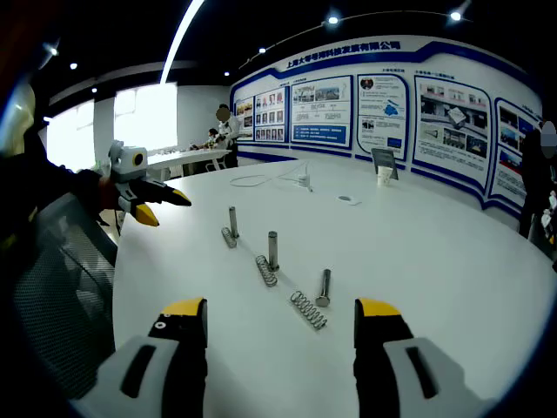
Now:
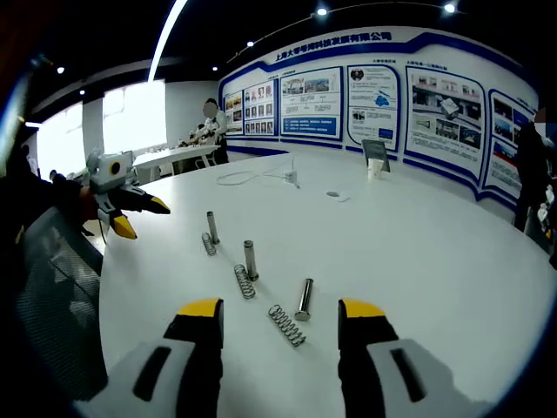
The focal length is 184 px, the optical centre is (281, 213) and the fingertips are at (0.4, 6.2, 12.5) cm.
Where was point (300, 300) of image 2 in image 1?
[320, 288]
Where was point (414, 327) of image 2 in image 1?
[423, 322]
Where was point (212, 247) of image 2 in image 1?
[233, 240]
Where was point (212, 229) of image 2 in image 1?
[233, 224]
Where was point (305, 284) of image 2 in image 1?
[323, 274]
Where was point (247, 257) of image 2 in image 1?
[270, 248]
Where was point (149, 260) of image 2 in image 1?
[167, 252]
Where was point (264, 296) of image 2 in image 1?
[285, 284]
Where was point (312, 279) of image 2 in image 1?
[330, 270]
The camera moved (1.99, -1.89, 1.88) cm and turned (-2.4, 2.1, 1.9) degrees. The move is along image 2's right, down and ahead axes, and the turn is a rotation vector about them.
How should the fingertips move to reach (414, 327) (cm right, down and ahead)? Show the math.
Match in image 1: (423, 322)
Lens distortion: too large to triangulate
Depth by eye: about 14.2 cm
Right of the camera: about 15.7 cm
Down from the camera: about 13.5 cm
From the fingertips = (right, down, depth) - fingertips = (15.7, 13.5, 14.2) - (0.4, 6.2, 12.5) = (15.3, 7.3, 1.7) cm
Between the fingers? no
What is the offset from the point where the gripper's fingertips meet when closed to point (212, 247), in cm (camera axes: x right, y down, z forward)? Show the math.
Match in image 1: (233, 240)
Lens distortion: too large to triangulate
Depth by eye: about 28.4 cm
Right of the camera: about -11.3 cm
Down from the camera: about 5.6 cm
From the fingertips = (right, down, depth) - fingertips = (-11.3, 5.6, 28.4) - (0.4, 6.2, 12.5) = (-11.7, -0.6, 15.9) cm
Between the fingers? no
